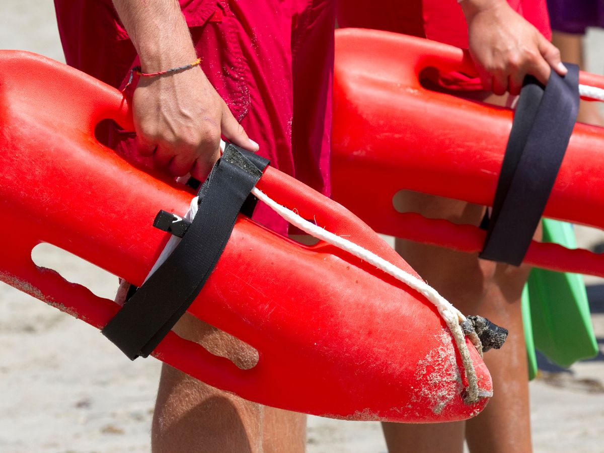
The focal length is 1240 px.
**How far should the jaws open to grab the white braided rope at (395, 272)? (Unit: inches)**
0.4in.

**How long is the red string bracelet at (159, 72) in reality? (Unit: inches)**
2.8in.

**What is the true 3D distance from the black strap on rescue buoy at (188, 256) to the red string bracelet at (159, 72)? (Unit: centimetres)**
17.3cm.

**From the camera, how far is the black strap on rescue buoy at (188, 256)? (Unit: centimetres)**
115.8cm.

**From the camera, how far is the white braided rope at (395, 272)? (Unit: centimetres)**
121.4cm.

